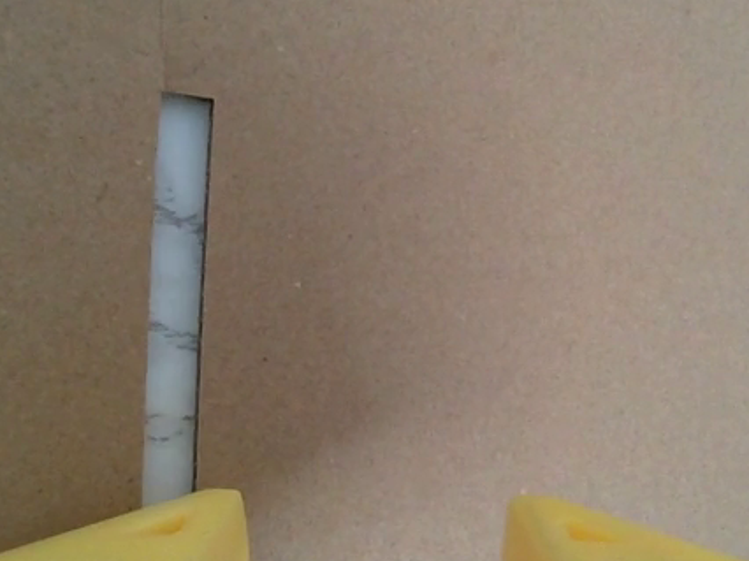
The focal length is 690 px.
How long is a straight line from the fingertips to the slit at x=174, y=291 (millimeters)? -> Looks like 42 millimeters.
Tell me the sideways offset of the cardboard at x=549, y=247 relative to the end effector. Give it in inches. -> 1.3 inches to the right, approximately.
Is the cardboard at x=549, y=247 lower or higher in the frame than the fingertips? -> In the frame, the cardboard at x=549, y=247 appears higher than the fingertips.
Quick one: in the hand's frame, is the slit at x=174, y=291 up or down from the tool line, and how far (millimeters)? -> Go 30 millimeters up.
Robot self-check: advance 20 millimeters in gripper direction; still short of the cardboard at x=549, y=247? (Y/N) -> Y
